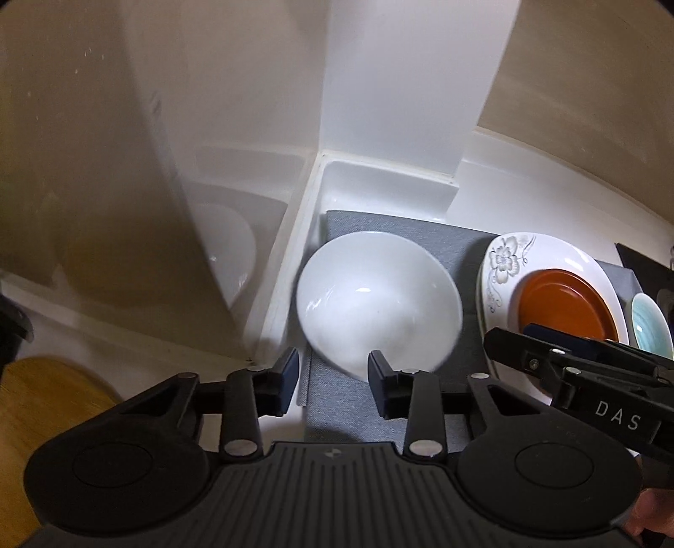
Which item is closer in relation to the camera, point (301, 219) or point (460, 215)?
point (301, 219)

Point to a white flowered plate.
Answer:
[505, 257]

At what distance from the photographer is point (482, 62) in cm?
19.4

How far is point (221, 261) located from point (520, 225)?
0.380m

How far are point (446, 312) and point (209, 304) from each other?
0.165 meters

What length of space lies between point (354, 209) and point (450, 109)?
0.468 feet

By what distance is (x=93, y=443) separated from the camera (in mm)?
49

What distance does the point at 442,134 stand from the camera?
266mm

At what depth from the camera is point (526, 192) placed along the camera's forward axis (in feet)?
1.300

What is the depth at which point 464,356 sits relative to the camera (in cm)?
25.6

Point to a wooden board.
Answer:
[46, 400]

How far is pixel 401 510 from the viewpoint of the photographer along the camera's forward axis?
0.137 ft

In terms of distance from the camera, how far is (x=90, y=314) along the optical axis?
0.178 metres

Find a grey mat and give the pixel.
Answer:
(405,232)

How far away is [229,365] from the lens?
0.613 ft

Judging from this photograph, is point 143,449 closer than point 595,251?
Yes

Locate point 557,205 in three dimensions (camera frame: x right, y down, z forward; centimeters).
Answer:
(35.1, -12.1, 39.3)

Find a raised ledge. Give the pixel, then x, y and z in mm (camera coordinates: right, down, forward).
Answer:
(379, 177), at (47, -108, 310)

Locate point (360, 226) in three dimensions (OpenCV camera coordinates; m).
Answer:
(0.027, -0.055, 0.306)

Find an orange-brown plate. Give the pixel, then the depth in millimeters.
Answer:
[565, 304], 274 millimeters

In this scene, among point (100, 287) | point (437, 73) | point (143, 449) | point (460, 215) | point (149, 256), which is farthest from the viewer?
point (460, 215)

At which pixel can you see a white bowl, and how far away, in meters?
(374, 299), 0.238 meters

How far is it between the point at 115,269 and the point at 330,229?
212 mm
